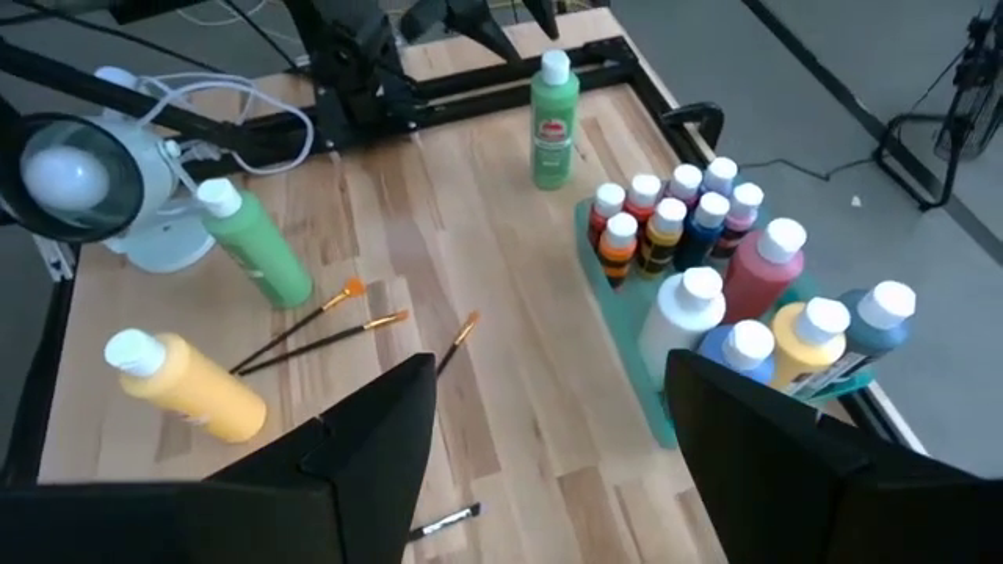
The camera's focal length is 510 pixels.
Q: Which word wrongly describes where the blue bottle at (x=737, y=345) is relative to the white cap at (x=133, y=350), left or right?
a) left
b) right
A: a)
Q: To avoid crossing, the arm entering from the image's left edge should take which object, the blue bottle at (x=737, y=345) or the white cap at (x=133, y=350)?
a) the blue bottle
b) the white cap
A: b)
